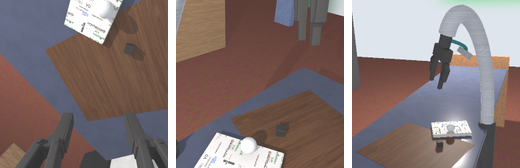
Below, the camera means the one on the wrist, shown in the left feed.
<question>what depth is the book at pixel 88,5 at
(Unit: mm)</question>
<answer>344 millimeters</answer>
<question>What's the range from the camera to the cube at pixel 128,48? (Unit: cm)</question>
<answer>35.1 centimeters</answer>
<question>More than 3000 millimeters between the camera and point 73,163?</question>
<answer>no</answer>
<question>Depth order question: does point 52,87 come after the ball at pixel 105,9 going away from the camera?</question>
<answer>yes</answer>
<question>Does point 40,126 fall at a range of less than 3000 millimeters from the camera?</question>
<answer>yes</answer>
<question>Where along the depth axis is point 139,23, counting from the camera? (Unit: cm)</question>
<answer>33.4 centimeters</answer>
